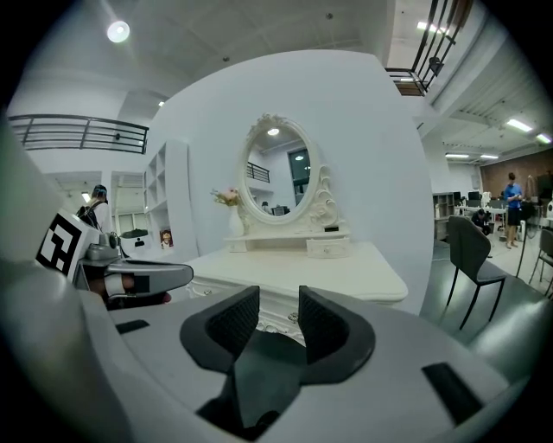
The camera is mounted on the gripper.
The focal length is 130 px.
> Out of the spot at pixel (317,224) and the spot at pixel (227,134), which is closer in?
spot at pixel (317,224)
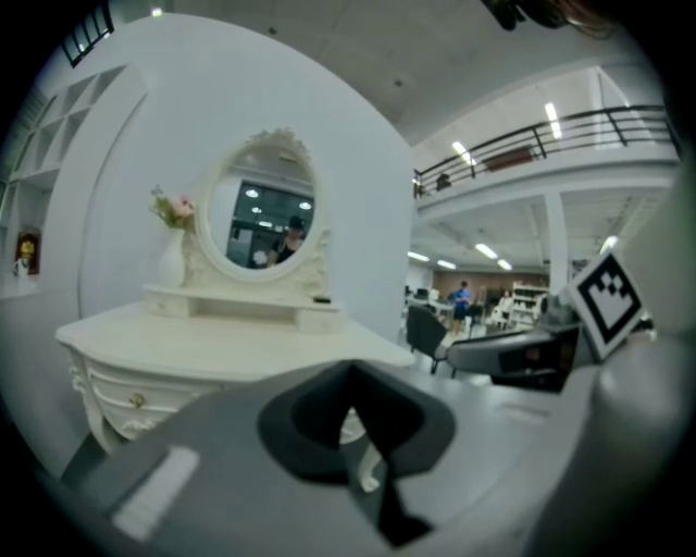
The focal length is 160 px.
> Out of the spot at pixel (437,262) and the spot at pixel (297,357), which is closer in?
spot at pixel (297,357)
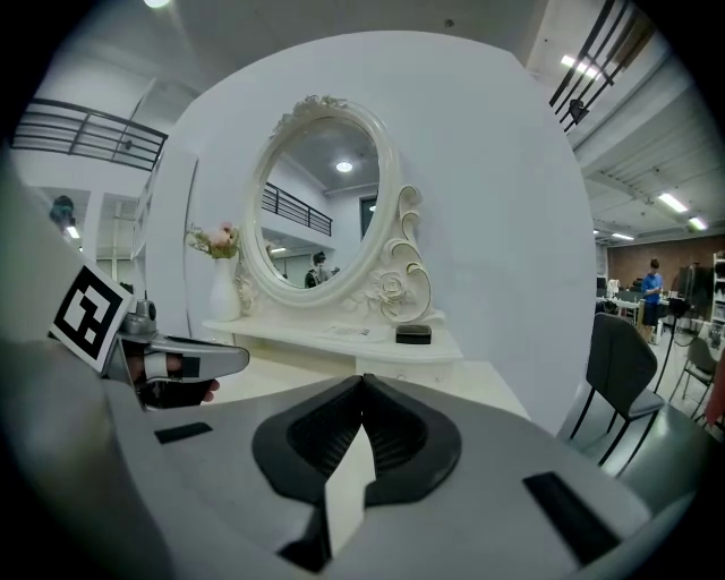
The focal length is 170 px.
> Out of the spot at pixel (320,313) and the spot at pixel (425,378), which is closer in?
spot at pixel (425,378)
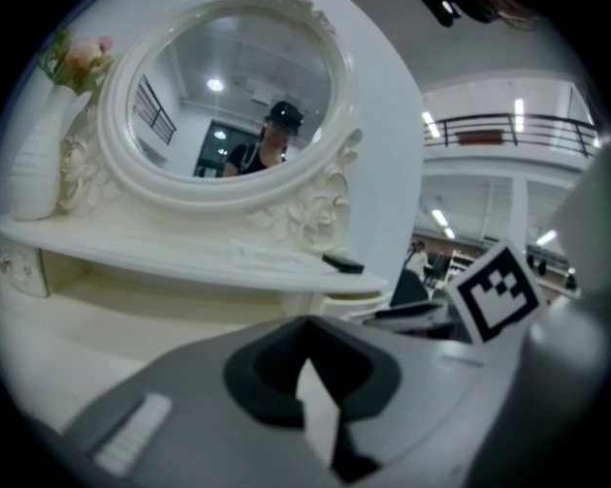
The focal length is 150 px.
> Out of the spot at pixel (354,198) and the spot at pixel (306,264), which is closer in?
spot at pixel (306,264)
